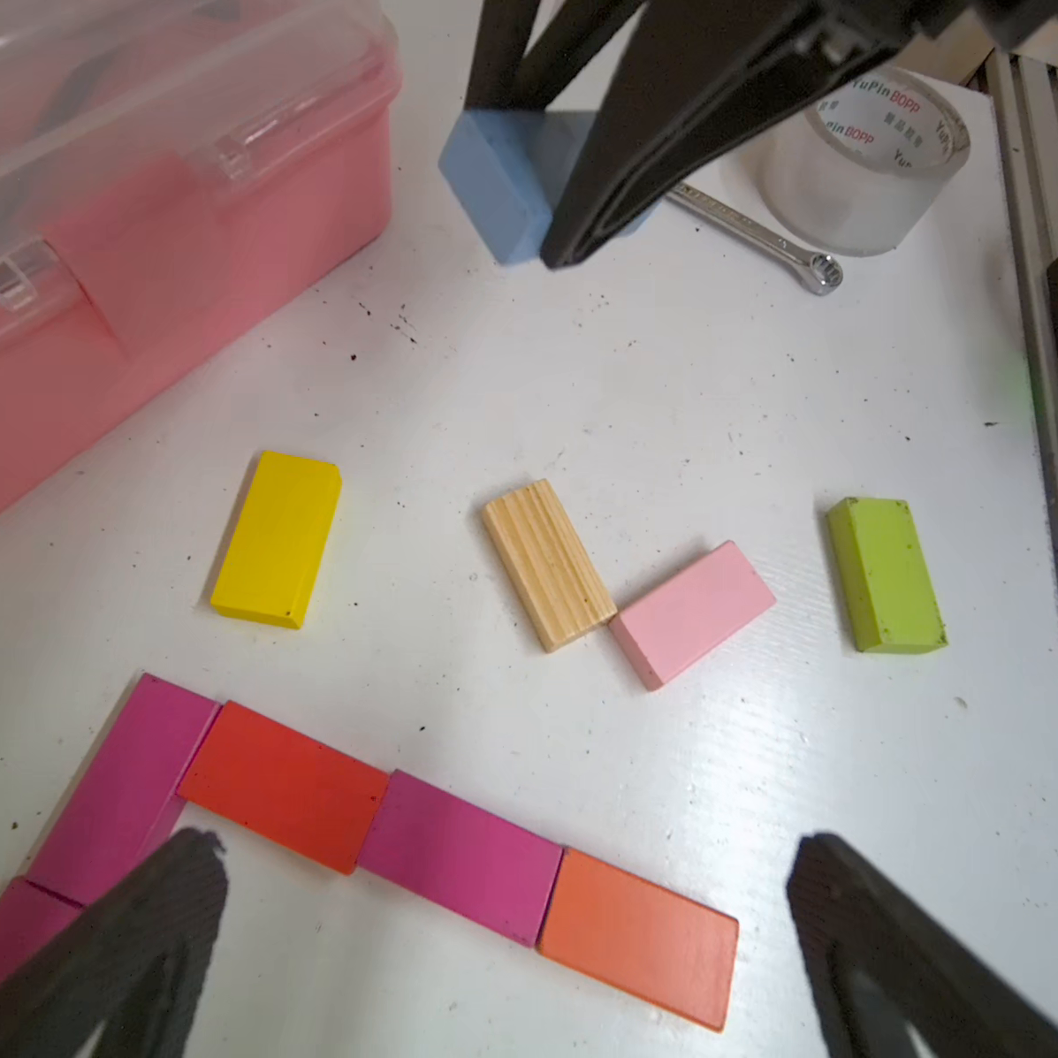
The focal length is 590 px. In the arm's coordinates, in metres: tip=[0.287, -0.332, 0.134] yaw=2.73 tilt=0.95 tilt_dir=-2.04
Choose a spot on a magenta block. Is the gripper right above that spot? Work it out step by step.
Magenta block: at (459, 856)
Where the gripper would land: (482, 856)
Error right in the picture ≈ -0.008 m
Error up in the picture ≈ 0.000 m
Picture right, in the arm's axes = (cos(yaw), sin(yaw)) = (cos(2.73), sin(2.73)) = (-0.916, 0.400)
Picture up, in the arm's axes = (-sin(yaw), cos(yaw)) = (-0.400, -0.916)
Move = error right × picture right + error up × picture up = -0.008 × (-0.916, 0.400) + 0.000 × (-0.400, -0.916) = (0.007, -0.003) m
New position = tip + move = (0.287, -0.332) + (0.007, -0.003) = (0.294, -0.335) m
Length of the move = √(0.007² + (-0.003)²) = 0.008 m
Lined up (within 0.02 m)? 0.008 < 0.02, so yes
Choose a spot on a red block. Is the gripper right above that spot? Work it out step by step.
Red block: at (285, 787)
Where the gripper would land: (482, 856)
Error right in the picture ≈ -0.064 m
Error up in the picture ≈ 0.018 m
Picture right, in the arm's axes = (cos(yaw), sin(yaw)) = (cos(2.73), sin(2.73)) = (-0.916, 0.400)
Picture up, in the arm's axes = (-sin(yaw), cos(yaw)) = (-0.400, -0.916)
Move = error right × picture right + error up × picture up = -0.064 × (-0.916, 0.400) + 0.018 × (-0.400, -0.916) = (0.051, -0.042) m
New position = tip + move = (0.287, -0.332) + (0.051, -0.042) = (0.338, -0.374) m
Length of the move = √(0.051² + (-0.042)²) = 0.066 m
Lined up (within 0.02 m)? 0.066 ≥ 0.02, so no
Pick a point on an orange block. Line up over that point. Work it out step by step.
Orange block: at (639, 933)
Where the gripper would land: (482, 856)
Error right in the picture ≈ 0.049 m
Error up in the picture ≈ -0.020 m
Picture right, in the arm's axes = (cos(yaw), sin(yaw)) = (cos(2.73), sin(2.73)) = (-0.916, 0.400)
Picture up, in the arm's axes = (-sin(yaw), cos(yaw)) = (-0.400, -0.916)
Move = error right × picture right + error up × picture up = 0.049 × (-0.916, 0.400) + (-0.020) × (-0.400, -0.916) = (-0.037, 0.038) m
New position = tip + move = (0.287, -0.332) + (-0.037, 0.038) = (0.250, -0.294) m
Length of the move = √((-0.037)² + 0.038²) = 0.053 m
Lined up already (within 0.02 m)? 0.053 ≥ 0.02, so no
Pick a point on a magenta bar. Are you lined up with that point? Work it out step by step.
Magenta bar: at (125, 787)
Where the gripper would land: (482, 856)
Error right in the picture ≈ -0.111 m
Error up in the picture ≈ 0.018 m
Picture right, in the arm's axes = (cos(yaw), sin(yaw)) = (cos(2.73), sin(2.73)) = (-0.916, 0.400)
Picture up, in the arm's axes = (-sin(yaw), cos(yaw)) = (-0.400, -0.916)
Move = error right × picture right + error up × picture up = -0.111 × (-0.916, 0.400) + 0.018 × (-0.400, -0.916) = (0.094, -0.061) m
New position = tip + move = (0.287, -0.332) + (0.094, -0.061) = (0.381, -0.393) m
Length of the move = √(0.094² + (-0.061)²) = 0.112 m
Lined up (within 0.02 m)? 0.112 ≥ 0.02, so no
